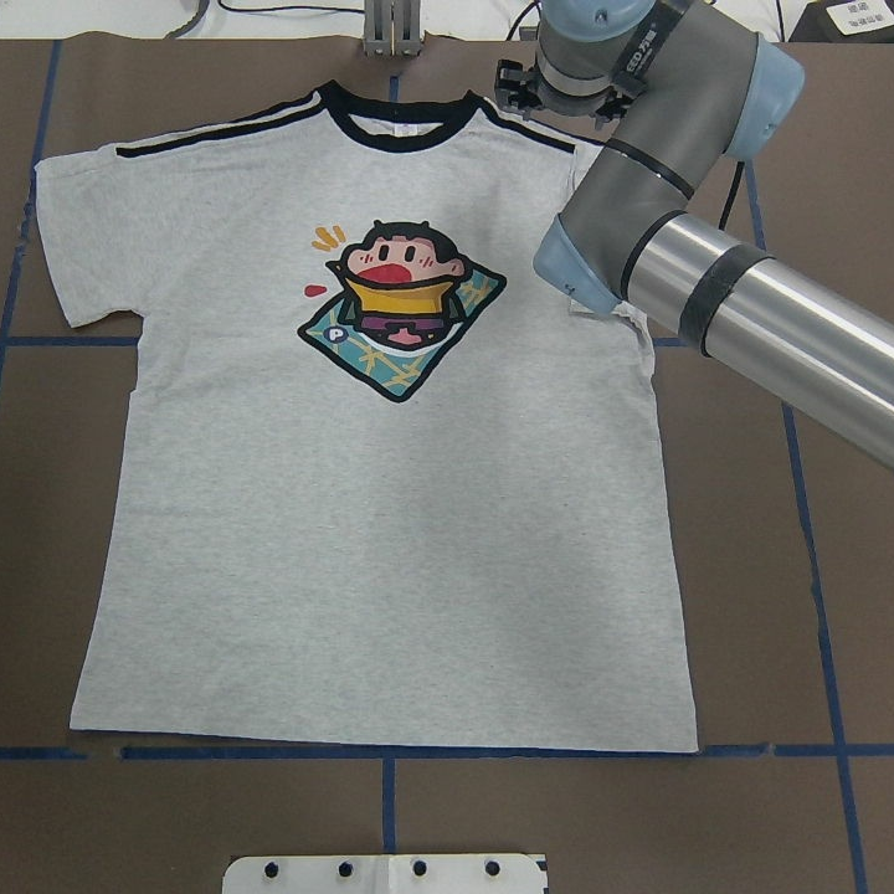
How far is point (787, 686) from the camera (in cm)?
78.4
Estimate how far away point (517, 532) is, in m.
0.826
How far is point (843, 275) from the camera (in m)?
0.934
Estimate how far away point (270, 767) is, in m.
0.751
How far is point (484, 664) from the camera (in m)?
0.782
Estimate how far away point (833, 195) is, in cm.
97.4
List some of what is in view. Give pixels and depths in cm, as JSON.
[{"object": "aluminium frame post", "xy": [391, 27], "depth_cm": 99.2}]
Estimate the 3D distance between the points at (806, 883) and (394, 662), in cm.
39.0
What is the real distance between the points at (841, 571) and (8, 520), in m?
0.791
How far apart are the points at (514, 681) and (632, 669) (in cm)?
10.8
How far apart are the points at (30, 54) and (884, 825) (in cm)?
119.7
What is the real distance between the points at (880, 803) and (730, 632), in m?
0.183
